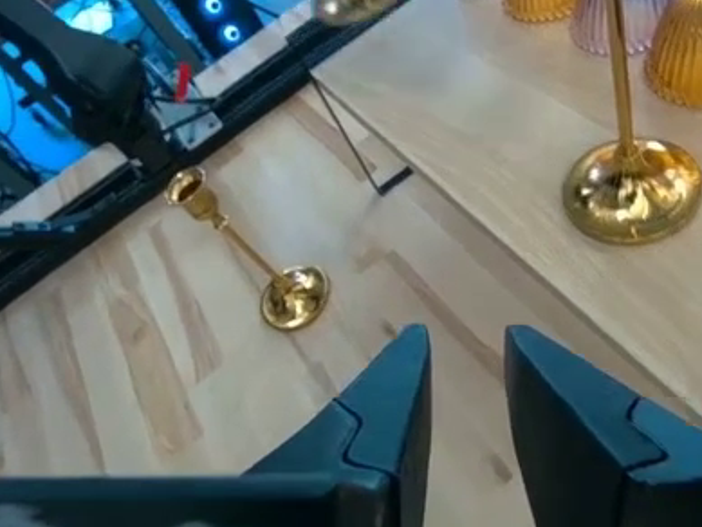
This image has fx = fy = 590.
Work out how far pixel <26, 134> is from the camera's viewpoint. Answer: Pixel <26, 134> sits about 2235mm away.
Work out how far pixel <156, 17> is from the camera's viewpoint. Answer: Pixel <156, 17> sits about 1683mm away.
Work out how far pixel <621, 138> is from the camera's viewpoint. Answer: Pixel <621, 138> sits about 266mm away.
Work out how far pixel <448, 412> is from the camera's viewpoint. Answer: Pixel <448, 412> sits about 416mm away.
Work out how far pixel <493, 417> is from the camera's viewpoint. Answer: Pixel <493, 417> sits about 399mm away.
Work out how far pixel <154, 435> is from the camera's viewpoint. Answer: Pixel <154, 435> sits about 518mm away.
